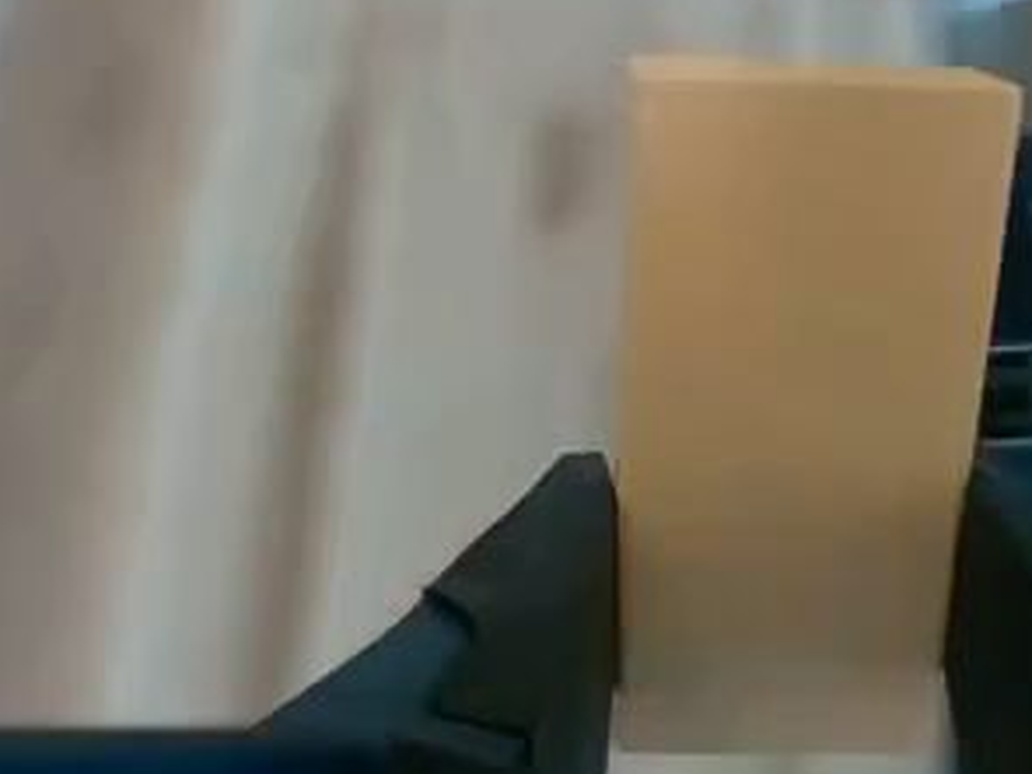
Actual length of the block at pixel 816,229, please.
0.059 m

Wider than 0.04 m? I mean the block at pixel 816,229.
No

